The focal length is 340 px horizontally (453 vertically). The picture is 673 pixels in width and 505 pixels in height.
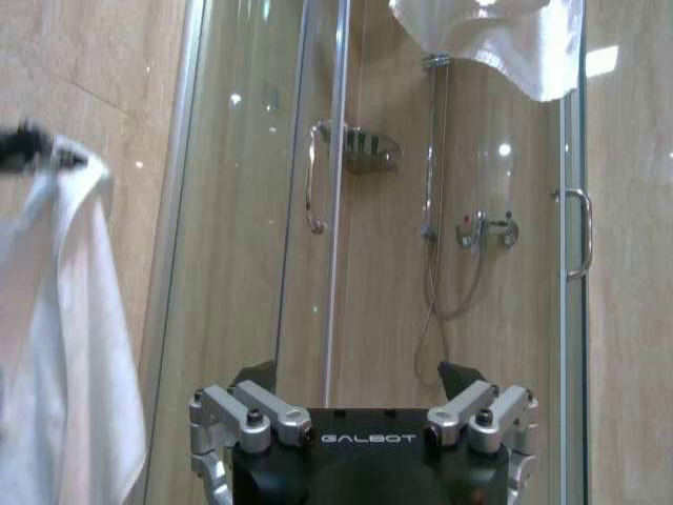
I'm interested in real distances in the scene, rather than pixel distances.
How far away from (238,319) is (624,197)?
3.658ft

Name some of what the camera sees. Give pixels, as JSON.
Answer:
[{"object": "hanging towel", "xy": [63, 348]}]

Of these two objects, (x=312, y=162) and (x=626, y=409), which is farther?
(x=626, y=409)

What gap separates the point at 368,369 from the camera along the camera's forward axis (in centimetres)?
140.0

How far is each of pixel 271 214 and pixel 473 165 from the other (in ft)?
2.95

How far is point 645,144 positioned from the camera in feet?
3.27

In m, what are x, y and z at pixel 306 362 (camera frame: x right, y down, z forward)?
(-0.054, 0.125, 0.556)

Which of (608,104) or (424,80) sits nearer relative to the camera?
(608,104)

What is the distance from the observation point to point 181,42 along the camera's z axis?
2.765 feet

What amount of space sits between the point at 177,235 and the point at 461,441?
78.2 centimetres

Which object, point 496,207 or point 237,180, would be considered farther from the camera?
point 496,207

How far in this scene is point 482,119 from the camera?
49.45 inches

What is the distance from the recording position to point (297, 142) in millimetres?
612

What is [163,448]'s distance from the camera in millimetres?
697

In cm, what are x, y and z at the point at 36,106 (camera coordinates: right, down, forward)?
(-54.6, -20.6, 61.0)

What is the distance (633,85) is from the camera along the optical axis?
1.03 metres

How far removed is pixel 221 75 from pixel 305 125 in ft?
1.01

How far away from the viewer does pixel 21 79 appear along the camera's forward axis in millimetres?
595
